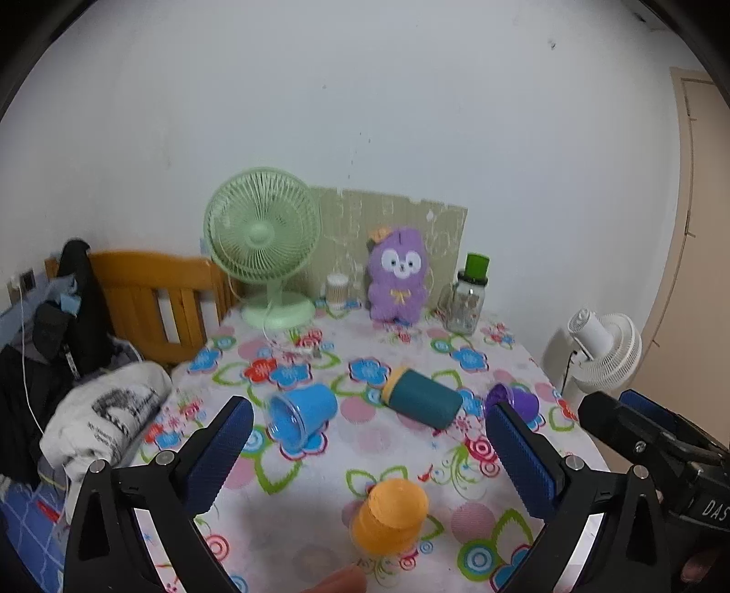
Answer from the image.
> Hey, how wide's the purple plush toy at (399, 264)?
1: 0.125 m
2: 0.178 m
1
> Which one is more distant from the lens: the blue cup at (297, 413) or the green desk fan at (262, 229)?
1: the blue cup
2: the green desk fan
2
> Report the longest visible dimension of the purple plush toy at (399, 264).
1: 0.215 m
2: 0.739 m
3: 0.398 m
1
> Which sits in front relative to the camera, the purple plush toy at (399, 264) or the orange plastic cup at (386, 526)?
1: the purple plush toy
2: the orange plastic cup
2
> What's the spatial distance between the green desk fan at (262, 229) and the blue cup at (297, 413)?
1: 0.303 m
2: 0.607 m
1
